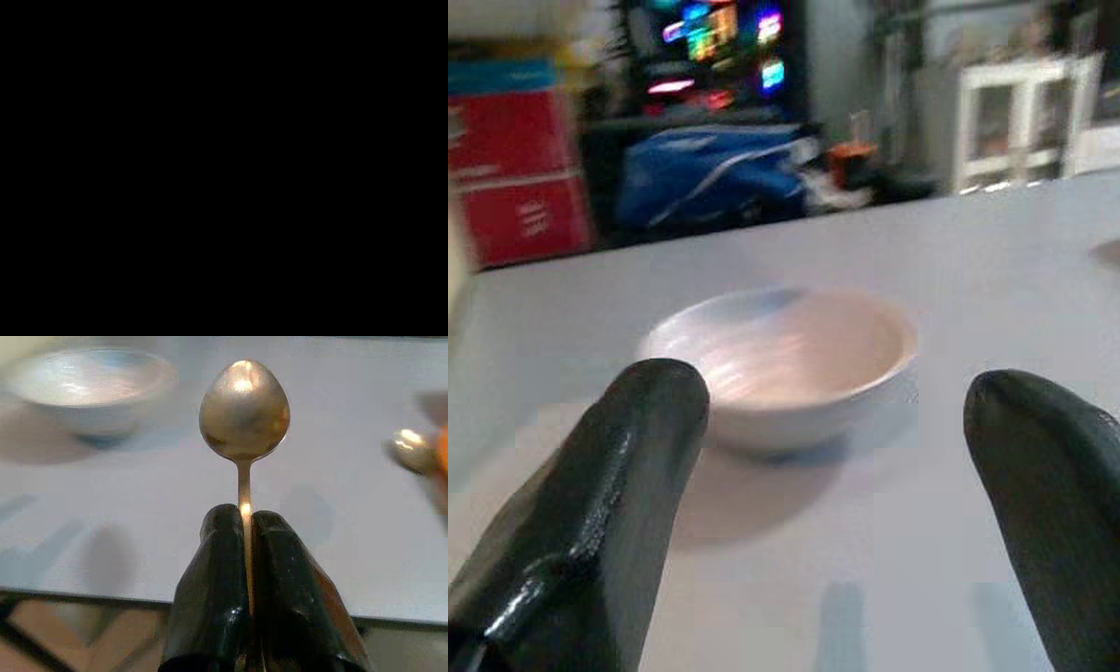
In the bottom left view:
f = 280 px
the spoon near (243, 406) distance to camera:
12.0 cm.
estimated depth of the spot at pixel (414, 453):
30.2 cm.
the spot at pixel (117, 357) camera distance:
34.9 cm.
